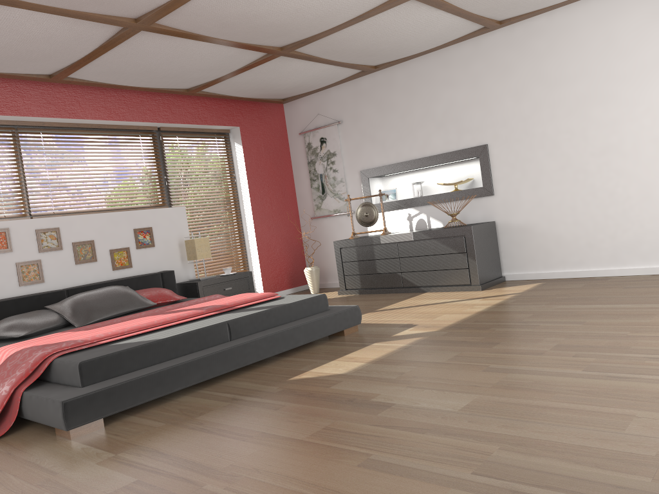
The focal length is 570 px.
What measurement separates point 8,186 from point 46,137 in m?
0.57

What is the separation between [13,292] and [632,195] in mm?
5252

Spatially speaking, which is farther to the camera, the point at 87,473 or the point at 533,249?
the point at 533,249

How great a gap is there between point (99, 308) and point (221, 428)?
7.70 ft

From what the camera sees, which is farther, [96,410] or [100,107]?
[100,107]

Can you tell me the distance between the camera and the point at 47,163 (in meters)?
5.27

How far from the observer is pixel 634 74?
15.6ft

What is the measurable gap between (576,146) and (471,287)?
156cm

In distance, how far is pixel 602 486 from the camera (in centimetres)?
155

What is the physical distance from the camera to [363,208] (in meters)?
6.30

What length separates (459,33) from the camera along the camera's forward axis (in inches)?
206

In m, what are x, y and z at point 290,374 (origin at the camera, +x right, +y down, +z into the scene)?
(-0.22, 0.72, 3.20)

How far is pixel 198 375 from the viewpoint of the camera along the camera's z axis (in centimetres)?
309

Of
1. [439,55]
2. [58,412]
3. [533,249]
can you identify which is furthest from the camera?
[439,55]

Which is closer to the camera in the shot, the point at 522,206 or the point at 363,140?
the point at 522,206

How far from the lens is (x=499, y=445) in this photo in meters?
1.89

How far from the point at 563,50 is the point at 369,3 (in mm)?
1997

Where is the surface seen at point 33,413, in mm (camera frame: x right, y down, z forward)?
(-1438, 810, 2769)

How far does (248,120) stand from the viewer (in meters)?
6.92

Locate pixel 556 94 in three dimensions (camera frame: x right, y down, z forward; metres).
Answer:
(2.06, -1.38, 5.17)

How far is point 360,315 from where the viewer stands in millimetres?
4163

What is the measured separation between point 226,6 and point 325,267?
3.97 m

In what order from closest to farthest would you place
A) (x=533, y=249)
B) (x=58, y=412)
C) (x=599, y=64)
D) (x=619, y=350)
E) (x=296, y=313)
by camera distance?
(x=58, y=412) → (x=619, y=350) → (x=296, y=313) → (x=599, y=64) → (x=533, y=249)
